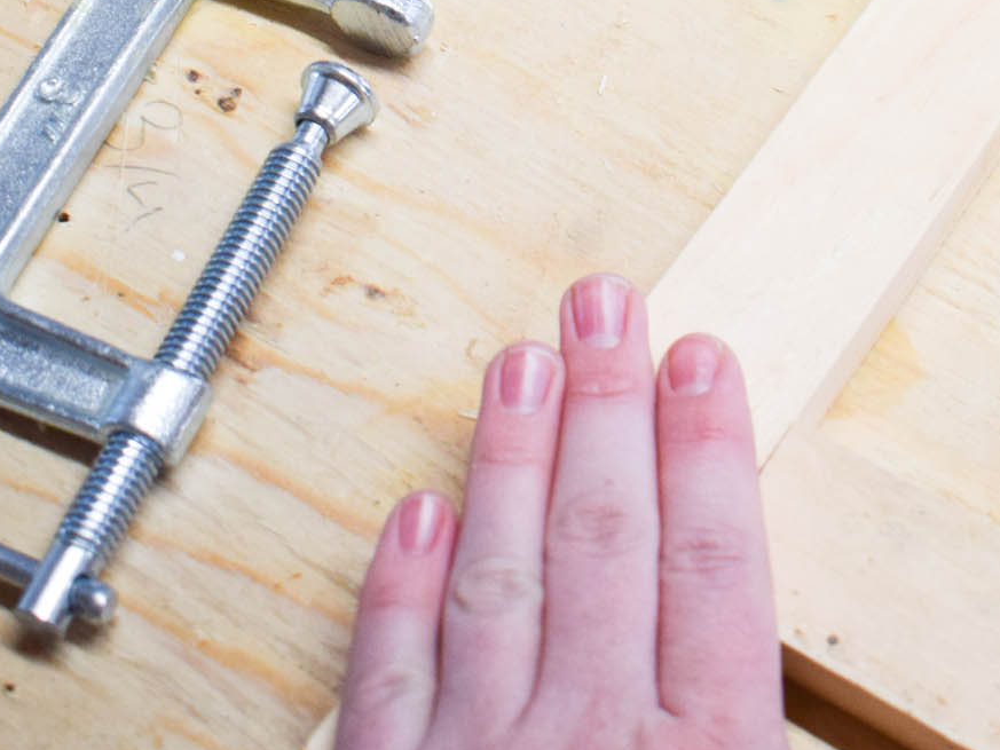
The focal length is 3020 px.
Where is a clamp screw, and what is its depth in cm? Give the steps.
Position in the image: (195, 352)
Edge pixels: (33, 632), (345, 66)
Size in the image = √((345 − 33)² + (632 − 66)²) = 646 px
True size ≈ 14.6 cm
Depth = focal length × true size / size in the image = 3020 × 14.6 / 646 = 68.3 cm
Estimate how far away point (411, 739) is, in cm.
63.1
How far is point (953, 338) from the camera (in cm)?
71.5
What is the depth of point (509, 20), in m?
0.76
